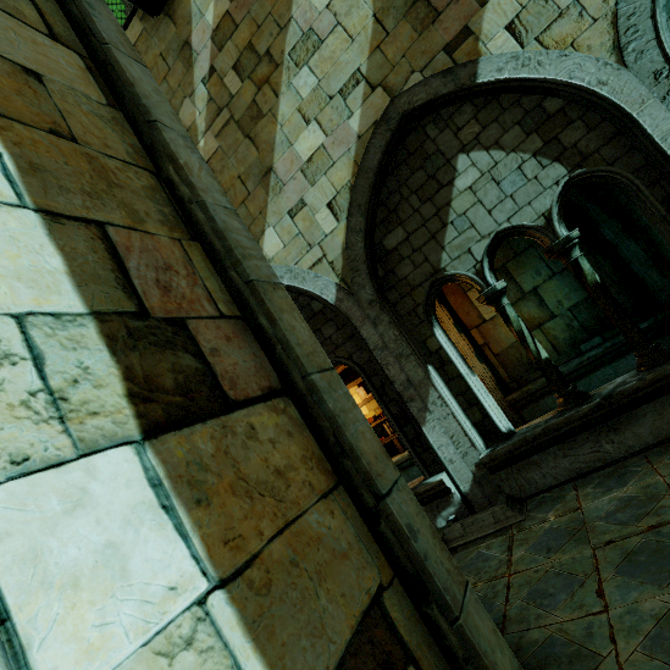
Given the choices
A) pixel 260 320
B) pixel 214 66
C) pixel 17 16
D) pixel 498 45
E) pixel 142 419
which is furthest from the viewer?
pixel 214 66

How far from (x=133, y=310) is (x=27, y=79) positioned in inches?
72.1

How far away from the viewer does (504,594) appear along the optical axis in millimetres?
3488

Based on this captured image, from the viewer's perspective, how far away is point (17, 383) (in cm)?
144

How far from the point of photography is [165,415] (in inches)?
72.4

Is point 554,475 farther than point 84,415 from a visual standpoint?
Yes

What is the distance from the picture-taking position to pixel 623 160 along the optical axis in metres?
4.68

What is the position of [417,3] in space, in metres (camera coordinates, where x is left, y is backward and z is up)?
(-1.13, -5.59, 4.50)

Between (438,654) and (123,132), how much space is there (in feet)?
14.0

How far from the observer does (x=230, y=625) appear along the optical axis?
1.48 m

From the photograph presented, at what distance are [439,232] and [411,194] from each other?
0.71 metres

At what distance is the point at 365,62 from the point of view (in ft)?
19.6

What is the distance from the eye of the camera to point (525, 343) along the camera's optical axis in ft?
17.0

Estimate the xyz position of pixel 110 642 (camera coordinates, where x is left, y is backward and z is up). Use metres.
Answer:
(0.71, -1.18, -0.98)

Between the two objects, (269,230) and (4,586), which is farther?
(269,230)

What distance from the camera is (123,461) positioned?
61.4 inches

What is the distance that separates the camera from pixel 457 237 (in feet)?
18.2

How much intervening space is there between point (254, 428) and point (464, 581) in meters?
1.89

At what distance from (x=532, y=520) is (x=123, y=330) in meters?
4.71

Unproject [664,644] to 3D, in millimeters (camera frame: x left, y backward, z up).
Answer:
(-1950, -2225, -1837)

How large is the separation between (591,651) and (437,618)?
3.72 ft

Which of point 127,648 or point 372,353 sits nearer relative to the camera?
point 127,648

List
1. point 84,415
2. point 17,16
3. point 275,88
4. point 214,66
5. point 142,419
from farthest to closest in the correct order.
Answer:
point 214,66, point 275,88, point 17,16, point 142,419, point 84,415
